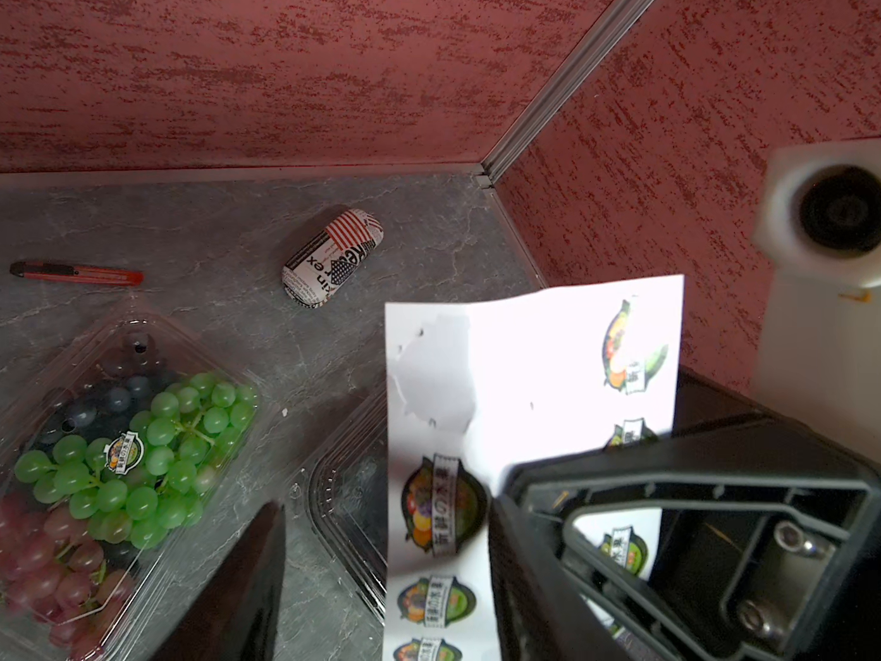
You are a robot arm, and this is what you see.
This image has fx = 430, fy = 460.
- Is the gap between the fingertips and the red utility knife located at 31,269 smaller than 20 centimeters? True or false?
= false
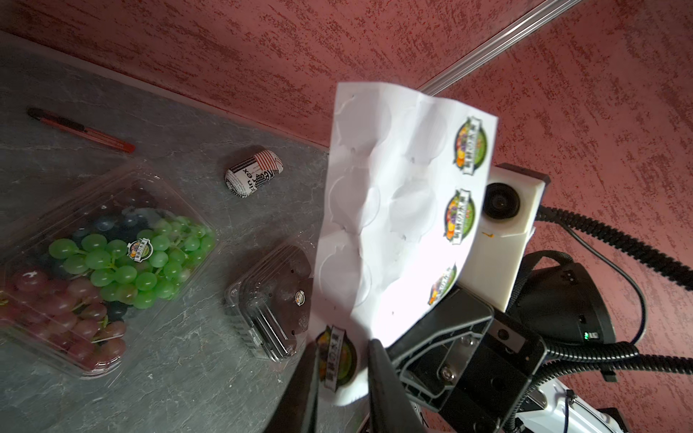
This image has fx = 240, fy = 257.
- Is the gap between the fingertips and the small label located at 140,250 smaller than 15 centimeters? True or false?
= false
